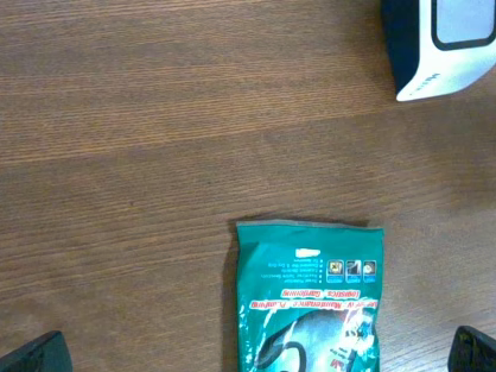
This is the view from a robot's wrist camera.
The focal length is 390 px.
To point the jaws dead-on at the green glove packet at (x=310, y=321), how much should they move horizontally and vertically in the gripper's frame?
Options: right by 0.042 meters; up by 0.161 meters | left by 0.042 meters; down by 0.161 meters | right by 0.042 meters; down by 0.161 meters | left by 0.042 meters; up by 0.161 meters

right by 0.042 meters; down by 0.161 meters

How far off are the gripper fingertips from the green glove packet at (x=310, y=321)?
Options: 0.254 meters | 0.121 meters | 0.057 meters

0.254 meters

